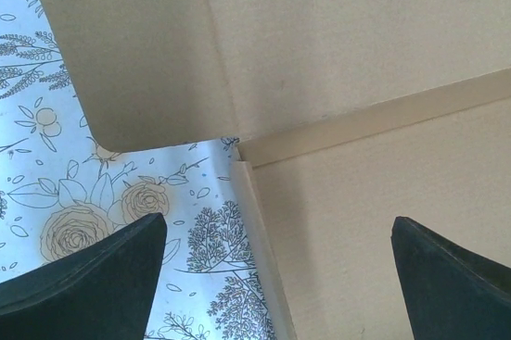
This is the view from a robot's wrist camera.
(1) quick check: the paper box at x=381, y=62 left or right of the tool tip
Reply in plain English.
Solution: Compared with the jaws, the paper box at x=381, y=62 is off to the right.
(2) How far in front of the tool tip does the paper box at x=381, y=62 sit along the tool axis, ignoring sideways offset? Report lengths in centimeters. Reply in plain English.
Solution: Along where the gripper points, the separation between its tips and the paper box at x=381, y=62 is 7.9cm.
